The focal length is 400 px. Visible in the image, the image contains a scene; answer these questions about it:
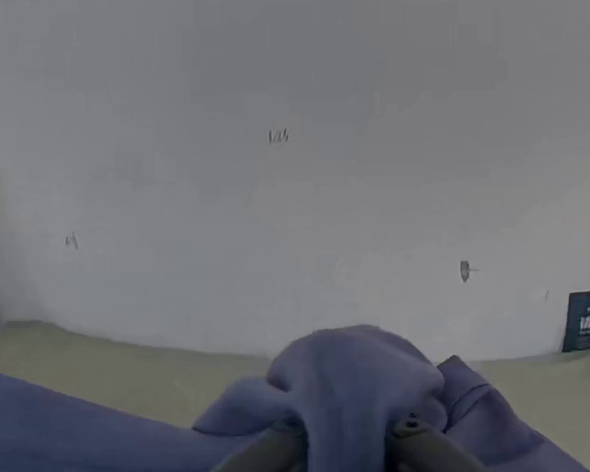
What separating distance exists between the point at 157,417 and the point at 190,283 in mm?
318

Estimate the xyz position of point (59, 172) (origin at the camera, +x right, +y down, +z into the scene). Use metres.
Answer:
(-0.626, -0.160, 0.948)

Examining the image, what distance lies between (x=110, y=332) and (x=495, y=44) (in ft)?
3.798

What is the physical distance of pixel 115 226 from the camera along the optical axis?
0.935 metres

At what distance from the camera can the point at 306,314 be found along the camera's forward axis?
84.6 cm

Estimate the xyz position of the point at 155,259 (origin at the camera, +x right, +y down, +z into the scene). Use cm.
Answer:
(-33.2, 5.7, 92.4)

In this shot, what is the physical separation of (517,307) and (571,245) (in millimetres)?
167

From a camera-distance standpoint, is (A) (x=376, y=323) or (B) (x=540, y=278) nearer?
(B) (x=540, y=278)

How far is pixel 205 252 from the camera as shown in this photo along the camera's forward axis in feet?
2.866

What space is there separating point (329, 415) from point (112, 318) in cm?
108.7

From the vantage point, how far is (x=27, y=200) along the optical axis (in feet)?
3.355

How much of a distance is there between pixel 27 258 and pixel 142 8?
2.714 ft

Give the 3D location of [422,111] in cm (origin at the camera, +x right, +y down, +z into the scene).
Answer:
(22.0, -22.0, 65.8)

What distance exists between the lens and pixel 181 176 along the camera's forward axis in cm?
83.6

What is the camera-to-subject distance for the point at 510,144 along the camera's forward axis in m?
0.628

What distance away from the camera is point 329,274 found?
803 millimetres

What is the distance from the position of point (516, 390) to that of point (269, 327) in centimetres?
52.9

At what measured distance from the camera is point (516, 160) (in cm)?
63.3

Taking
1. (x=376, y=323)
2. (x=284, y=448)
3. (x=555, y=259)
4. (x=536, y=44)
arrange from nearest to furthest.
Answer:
(x=284, y=448) → (x=536, y=44) → (x=555, y=259) → (x=376, y=323)

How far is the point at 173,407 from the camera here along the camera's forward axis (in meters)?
0.727

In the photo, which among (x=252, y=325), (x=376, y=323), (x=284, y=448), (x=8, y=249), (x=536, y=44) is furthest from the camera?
(x=8, y=249)

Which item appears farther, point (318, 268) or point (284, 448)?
point (318, 268)

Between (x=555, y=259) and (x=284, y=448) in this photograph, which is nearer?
(x=284, y=448)
